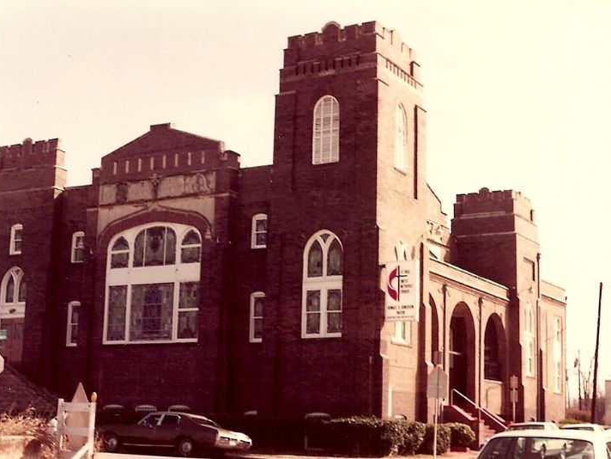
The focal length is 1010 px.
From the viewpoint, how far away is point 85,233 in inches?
1719

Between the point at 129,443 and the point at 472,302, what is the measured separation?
17975mm

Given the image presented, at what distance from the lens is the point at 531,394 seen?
5072 cm

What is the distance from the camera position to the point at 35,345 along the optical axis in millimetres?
43516

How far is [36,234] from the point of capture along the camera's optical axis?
4505cm

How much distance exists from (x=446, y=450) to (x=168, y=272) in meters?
13.3

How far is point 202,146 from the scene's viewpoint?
41.1 meters

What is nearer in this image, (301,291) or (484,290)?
(301,291)

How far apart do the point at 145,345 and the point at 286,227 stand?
7.94 meters

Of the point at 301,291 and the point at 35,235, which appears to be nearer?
the point at 301,291

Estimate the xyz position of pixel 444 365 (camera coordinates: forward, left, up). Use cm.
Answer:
(4139, -569, -559)

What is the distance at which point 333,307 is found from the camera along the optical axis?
36.9 m

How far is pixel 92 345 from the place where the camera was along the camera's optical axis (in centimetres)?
4223

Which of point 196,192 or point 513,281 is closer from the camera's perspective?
point 196,192

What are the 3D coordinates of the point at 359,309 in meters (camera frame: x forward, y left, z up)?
(36.04, -1.92, -2.87)

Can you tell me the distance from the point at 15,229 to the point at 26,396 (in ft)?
28.1

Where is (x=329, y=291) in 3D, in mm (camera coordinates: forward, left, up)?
(37022, -898, -2283)

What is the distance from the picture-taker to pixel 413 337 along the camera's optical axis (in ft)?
125

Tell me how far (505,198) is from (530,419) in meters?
11.2

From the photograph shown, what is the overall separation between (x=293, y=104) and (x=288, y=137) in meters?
1.33

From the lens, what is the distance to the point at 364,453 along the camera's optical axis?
33725 mm
